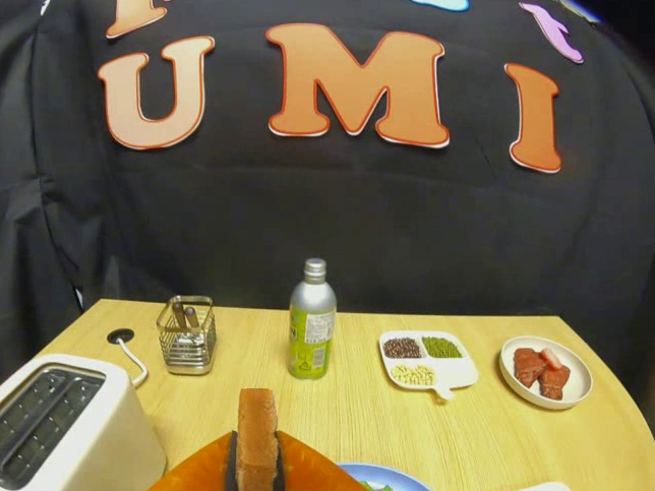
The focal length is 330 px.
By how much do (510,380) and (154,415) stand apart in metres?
0.541

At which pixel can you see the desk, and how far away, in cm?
(411,428), 36.8 cm

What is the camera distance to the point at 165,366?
40.9 cm

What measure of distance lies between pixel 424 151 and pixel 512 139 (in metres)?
0.223

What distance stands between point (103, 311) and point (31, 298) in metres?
0.281

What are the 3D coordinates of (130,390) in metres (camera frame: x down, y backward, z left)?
(0.125, -0.198, 0.147)

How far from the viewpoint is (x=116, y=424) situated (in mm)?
166

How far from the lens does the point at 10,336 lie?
505mm

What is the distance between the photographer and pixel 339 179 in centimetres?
66.2

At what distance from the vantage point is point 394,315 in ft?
2.169

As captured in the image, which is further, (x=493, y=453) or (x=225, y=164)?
(x=225, y=164)

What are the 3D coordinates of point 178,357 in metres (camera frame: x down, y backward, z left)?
(0.180, -0.414, 0.209)

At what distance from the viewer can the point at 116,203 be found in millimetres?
720

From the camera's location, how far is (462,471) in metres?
0.293

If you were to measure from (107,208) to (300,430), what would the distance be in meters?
0.769

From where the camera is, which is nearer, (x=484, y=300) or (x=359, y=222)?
(x=359, y=222)

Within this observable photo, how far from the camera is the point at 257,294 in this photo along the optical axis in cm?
76.1

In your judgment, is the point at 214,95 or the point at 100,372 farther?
the point at 214,95
